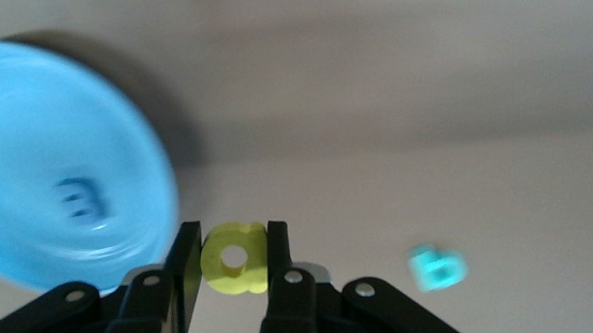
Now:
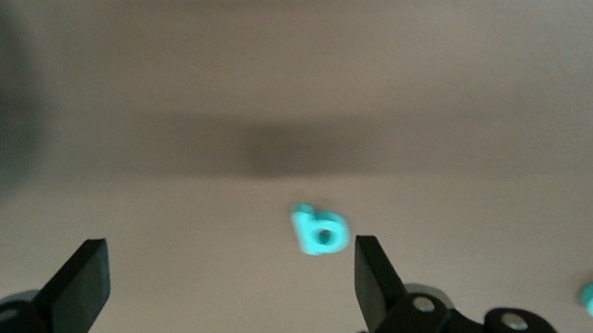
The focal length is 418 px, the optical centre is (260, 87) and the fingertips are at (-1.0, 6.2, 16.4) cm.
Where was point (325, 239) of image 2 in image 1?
[443, 275]
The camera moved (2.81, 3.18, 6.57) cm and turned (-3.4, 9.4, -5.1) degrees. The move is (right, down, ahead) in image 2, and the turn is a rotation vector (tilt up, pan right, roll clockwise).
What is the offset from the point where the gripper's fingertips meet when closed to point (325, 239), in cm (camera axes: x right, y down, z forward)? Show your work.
In image 1: (443, 275)
Lens distortion: small, but the shift is too small to rely on once the turn is undone
Depth by eye ≈ 23.2 cm
Right of the camera = (x − centre x) × depth / focal length = (325 − 260) × 23.2 / 418 = 3.6 cm
Down from the camera = (y − centre y) × depth / focal length = (239 − 87) × 23.2 / 418 = 8.4 cm
From the fingertips = (right, down, depth) − fingertips = (3.6, 8.4, 23.2) − (-1.0, 6.2, 16.4) = (4.6, 2.2, 6.8) cm
Between the fingers? no
